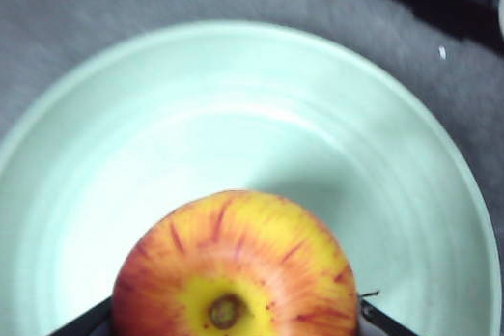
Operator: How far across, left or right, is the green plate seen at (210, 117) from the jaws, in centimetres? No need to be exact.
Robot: 1 centimetre to the left
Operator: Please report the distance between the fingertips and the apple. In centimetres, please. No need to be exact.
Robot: 3 centimetres
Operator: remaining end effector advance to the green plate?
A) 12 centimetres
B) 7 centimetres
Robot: B) 7 centimetres
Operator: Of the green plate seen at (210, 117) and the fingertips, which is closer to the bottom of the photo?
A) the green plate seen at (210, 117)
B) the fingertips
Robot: B) the fingertips
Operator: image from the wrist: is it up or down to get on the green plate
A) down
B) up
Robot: B) up
